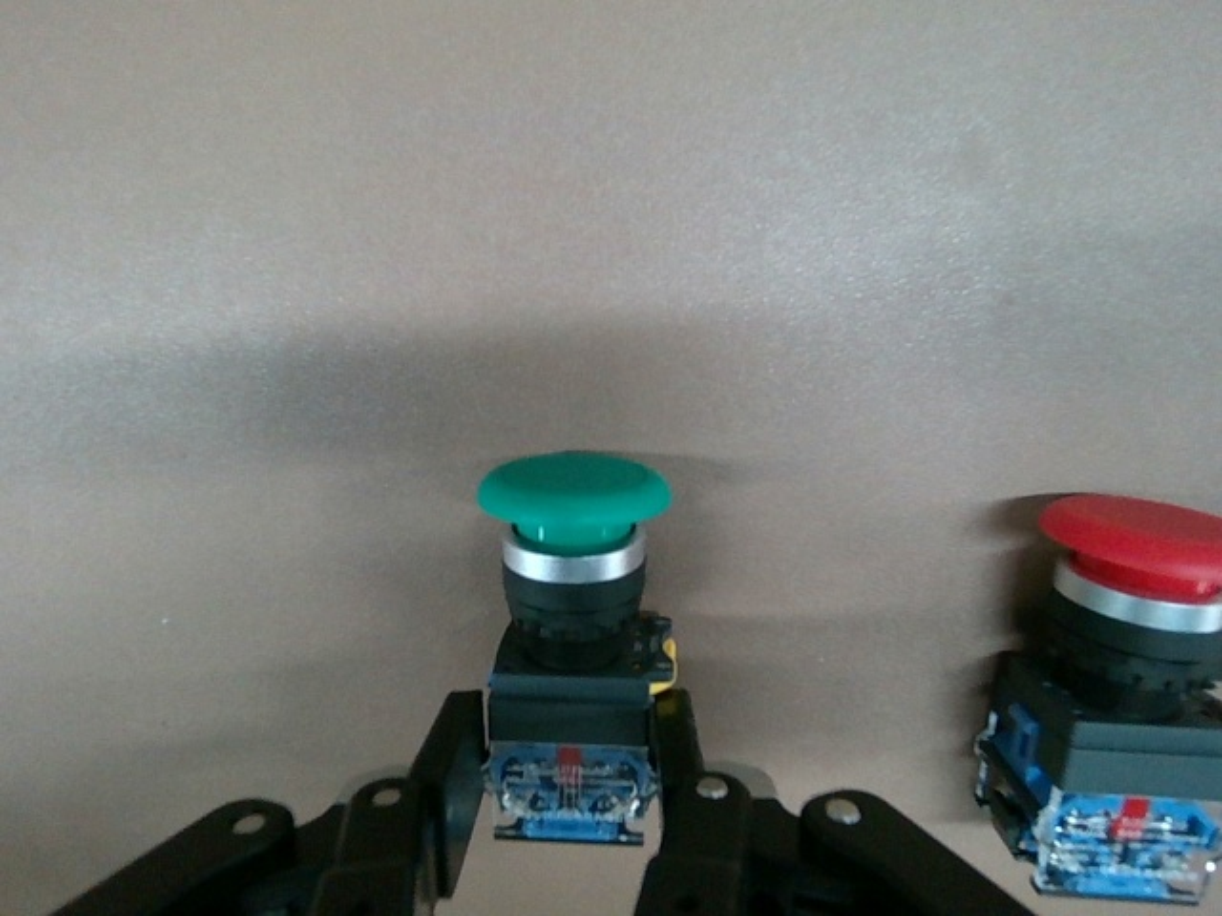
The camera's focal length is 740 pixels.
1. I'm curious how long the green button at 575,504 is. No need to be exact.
About 0.04 m
